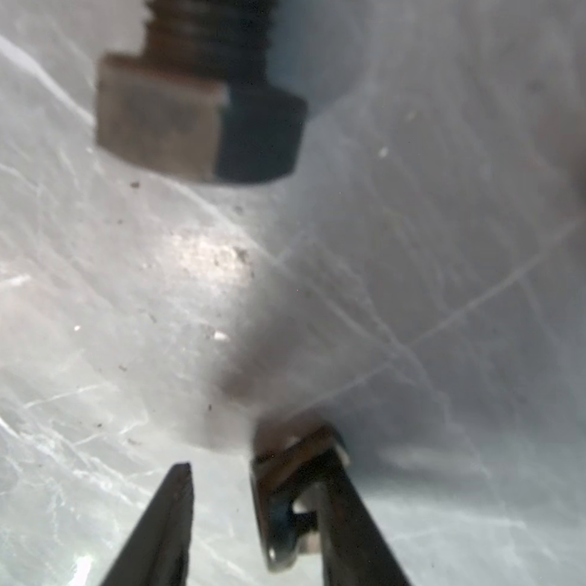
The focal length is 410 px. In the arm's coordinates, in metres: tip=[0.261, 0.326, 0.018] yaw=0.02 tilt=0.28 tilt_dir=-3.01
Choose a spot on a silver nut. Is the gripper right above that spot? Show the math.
Silver nut: at (278, 507)
Going straight down, the gripper lands at: (259, 488)
Offset right in the picture ≈ 0.006 m
Offset up in the picture ≈ -0.001 m
Picture right, in the arm's axes = (cos(yaw), sin(yaw)) = (cos(0.02), sin(0.02)) = (1.000, 0.020)
Picture up, in the arm's axes = (-sin(yaw), cos(yaw)) = (-0.020, 1.000)
Move = offset right × picture right + offset up × picture up = 0.006 × (1.000, 0.020) + (-0.001) × (-0.020, 1.000) = (0.006, -0.001) m
Target = tip + move = (0.261, 0.326) + (0.006, -0.001) = (0.267, 0.325) m
Distance to move = √(0.006² + (-0.001)²) = 0.006 m
Lined up (within 0.02 m)? 0.006 < 0.02, so yes
